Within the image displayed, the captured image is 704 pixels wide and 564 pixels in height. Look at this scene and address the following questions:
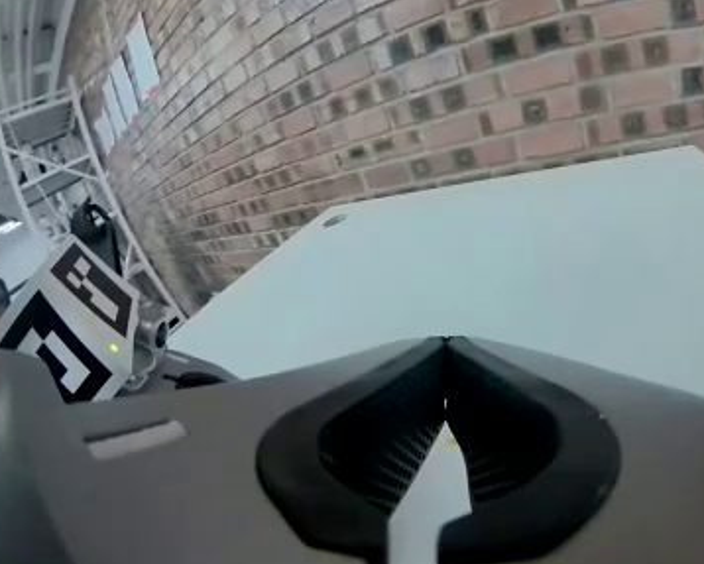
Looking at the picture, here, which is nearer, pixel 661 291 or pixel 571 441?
pixel 571 441

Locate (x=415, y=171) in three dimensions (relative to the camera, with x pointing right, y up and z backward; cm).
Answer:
(12.7, 22.8, -58.0)

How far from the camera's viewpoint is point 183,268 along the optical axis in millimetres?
1765

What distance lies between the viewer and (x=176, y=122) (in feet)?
3.237

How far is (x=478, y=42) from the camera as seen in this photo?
0.349 metres

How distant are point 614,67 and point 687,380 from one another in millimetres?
465

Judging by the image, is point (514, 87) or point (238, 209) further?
point (238, 209)

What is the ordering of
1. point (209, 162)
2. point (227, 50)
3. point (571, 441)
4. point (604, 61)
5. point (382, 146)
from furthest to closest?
point (209, 162) > point (227, 50) > point (382, 146) > point (604, 61) > point (571, 441)

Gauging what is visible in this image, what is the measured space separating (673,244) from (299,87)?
0.745 metres

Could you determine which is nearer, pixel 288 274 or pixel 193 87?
pixel 288 274

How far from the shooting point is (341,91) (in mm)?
554

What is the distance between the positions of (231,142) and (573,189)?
92.5 cm

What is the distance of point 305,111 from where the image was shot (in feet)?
2.088

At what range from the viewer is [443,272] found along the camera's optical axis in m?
0.331

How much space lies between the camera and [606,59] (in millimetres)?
251

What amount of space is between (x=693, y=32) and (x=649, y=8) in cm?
8.4

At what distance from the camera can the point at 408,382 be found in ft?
0.308

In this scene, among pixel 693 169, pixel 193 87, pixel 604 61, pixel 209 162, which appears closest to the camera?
pixel 693 169

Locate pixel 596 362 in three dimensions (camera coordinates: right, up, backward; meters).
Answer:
(0.154, -0.065, -0.158)

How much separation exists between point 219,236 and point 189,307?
117.8 centimetres

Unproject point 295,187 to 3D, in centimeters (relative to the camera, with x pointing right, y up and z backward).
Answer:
(-16.2, 25.1, -81.2)

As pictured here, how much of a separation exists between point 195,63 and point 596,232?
110.5cm

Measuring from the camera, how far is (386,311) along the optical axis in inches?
12.73
